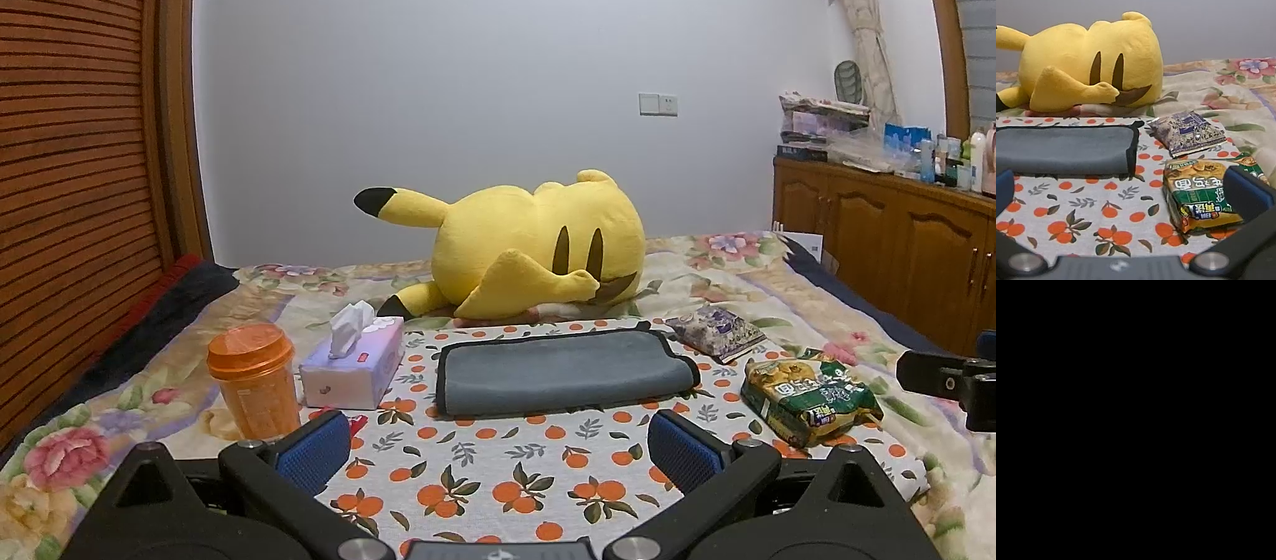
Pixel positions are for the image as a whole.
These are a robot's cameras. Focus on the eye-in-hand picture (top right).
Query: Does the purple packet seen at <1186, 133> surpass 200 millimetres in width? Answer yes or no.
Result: no
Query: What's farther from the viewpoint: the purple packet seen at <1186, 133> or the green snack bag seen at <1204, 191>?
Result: purple packet
